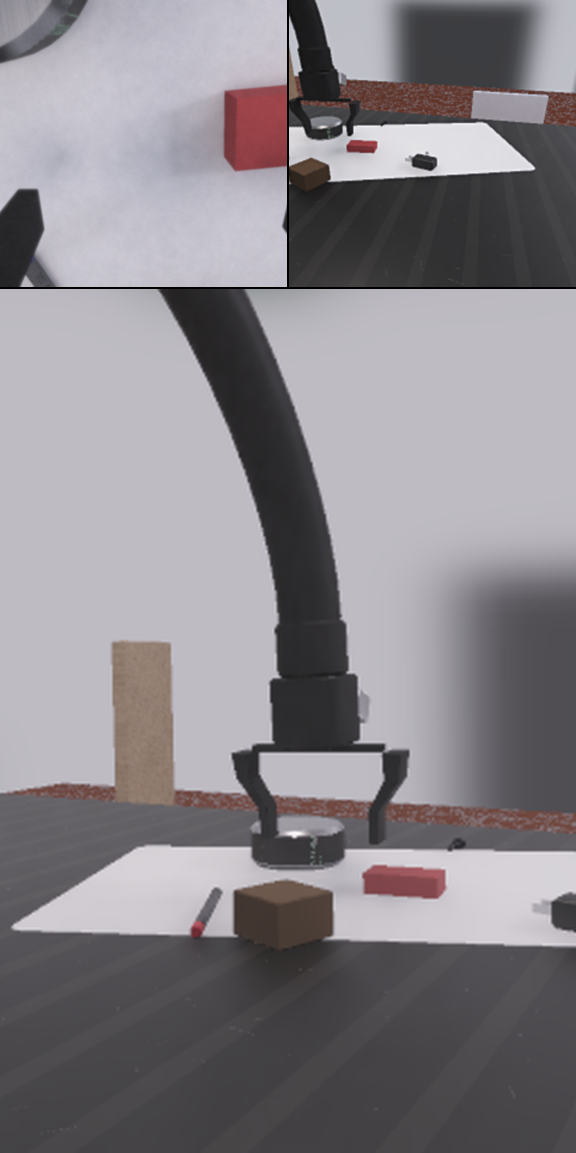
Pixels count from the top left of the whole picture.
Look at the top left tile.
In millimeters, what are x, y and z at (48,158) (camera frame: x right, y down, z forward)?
(-44, 7, 138)

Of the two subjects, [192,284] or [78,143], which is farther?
[192,284]

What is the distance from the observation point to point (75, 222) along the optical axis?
151 mm

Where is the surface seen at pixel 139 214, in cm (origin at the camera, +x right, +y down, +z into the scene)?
(-0.2, 3.6, 15.1)

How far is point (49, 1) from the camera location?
8.4cm

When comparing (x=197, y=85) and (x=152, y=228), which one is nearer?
(x=197, y=85)

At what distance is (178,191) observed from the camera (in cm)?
14.8

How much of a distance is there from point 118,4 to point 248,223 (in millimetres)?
123

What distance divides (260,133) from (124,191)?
6.8 centimetres

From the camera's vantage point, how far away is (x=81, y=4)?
0.104 meters

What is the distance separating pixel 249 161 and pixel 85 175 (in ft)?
0.244

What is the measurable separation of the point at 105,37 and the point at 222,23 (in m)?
0.047

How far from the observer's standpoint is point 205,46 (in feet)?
0.406

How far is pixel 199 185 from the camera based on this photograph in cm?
14.7

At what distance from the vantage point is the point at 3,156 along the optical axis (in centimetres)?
13.6

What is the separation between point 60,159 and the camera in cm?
13.8
